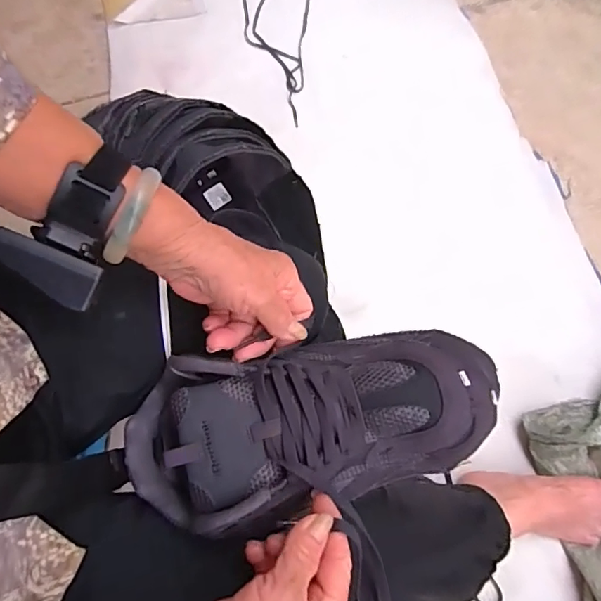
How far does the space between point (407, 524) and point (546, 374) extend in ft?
1.333

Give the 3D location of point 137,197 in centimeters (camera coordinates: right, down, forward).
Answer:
(-10.0, -6.4, 29.2)

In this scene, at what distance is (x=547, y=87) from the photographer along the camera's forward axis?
972mm

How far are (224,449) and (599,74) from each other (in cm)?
105.1

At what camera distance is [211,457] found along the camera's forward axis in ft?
1.132

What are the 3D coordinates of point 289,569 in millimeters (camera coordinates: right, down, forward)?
(-8, 146, 295)

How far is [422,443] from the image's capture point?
0.372 meters

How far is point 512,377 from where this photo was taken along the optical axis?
76.4 cm

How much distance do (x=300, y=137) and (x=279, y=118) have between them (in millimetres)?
60

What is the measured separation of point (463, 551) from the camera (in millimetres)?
485

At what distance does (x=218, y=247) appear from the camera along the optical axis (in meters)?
0.313

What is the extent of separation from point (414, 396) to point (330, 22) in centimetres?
90.4

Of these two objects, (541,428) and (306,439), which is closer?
(306,439)

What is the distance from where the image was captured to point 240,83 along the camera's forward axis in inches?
37.93

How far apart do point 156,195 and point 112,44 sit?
35.74 inches

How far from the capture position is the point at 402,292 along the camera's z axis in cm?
78.5

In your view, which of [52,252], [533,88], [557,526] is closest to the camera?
[52,252]

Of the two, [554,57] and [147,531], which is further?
[554,57]

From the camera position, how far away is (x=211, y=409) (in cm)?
35.3

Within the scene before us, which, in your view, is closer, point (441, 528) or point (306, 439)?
point (306, 439)

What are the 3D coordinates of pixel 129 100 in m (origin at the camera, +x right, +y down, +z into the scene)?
(-0.205, -0.240, 0.560)

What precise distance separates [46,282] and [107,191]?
6.8 centimetres

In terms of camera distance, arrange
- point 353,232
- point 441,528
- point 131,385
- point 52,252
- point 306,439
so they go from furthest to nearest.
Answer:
1. point 353,232
2. point 441,528
3. point 131,385
4. point 306,439
5. point 52,252
